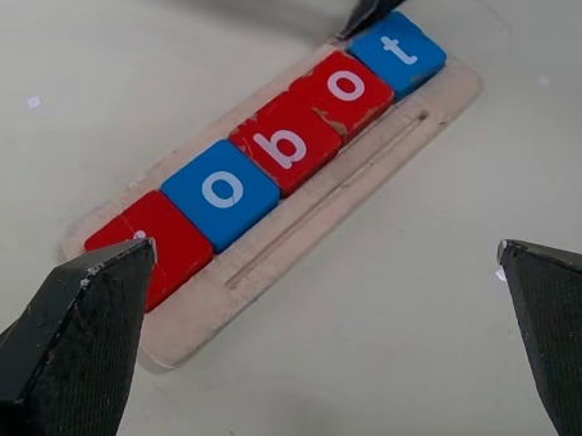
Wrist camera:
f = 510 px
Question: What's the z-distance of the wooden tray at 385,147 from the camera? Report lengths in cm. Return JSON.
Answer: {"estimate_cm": 19.3}

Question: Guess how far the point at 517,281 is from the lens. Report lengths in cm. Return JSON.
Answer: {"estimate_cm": 9.6}

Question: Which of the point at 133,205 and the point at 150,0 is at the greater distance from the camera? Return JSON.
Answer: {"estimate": "point at 150,0"}

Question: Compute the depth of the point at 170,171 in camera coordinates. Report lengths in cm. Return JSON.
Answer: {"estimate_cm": 18.3}

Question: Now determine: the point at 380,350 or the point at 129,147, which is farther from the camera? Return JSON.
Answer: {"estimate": "point at 129,147"}

